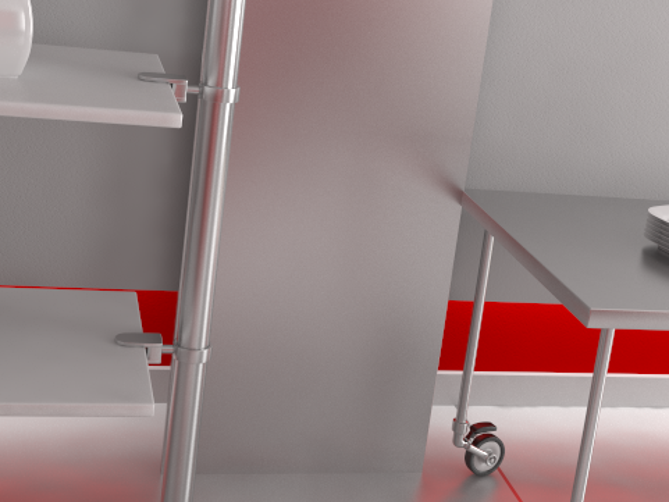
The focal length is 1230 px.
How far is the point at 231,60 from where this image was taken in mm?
2218

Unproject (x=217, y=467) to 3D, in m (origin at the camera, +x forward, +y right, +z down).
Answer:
(2.79, -0.26, 0.48)

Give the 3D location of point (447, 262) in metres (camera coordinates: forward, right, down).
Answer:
(2.74, 0.25, 0.02)

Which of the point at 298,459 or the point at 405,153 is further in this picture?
the point at 298,459

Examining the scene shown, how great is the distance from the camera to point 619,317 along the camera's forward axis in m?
2.08

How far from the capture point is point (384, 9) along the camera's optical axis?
2523 mm

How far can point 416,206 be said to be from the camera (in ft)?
8.81

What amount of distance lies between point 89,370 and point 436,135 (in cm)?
89

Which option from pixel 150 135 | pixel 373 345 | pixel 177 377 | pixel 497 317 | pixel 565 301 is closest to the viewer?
pixel 565 301

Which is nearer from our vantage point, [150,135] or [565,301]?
[565,301]

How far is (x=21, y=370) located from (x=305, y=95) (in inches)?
31.2

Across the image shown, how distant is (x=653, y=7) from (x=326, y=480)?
1.29 m

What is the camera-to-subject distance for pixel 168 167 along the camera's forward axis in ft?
8.57

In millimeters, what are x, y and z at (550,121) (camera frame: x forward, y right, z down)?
(2762, 488, -292)

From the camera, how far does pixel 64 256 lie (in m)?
2.63

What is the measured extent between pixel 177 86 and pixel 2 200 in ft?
1.83

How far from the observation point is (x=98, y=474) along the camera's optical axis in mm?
2737

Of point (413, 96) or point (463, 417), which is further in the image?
point (463, 417)

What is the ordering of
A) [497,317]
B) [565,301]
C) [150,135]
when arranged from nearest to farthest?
[565,301]
[150,135]
[497,317]

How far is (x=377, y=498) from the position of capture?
277cm

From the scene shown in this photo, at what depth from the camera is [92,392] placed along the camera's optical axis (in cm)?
216

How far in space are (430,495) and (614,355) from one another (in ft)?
2.66

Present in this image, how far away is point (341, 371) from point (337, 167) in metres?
0.47
